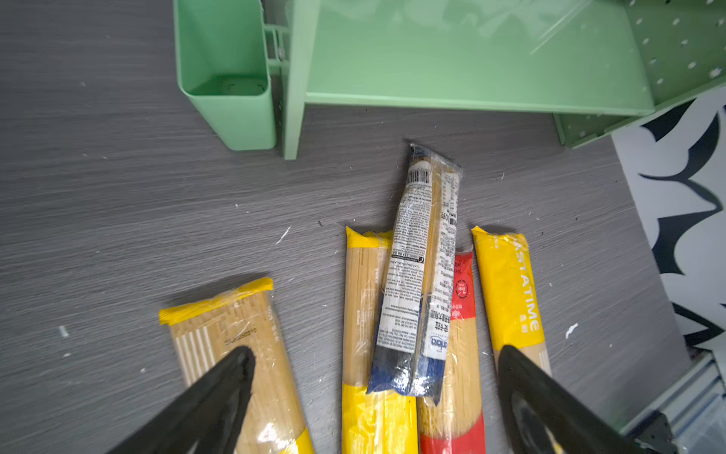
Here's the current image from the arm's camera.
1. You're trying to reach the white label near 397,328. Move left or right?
right
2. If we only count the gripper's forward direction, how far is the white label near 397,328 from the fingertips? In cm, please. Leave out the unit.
11.8
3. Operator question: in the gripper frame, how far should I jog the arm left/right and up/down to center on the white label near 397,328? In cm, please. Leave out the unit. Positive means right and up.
2.7, -11.8
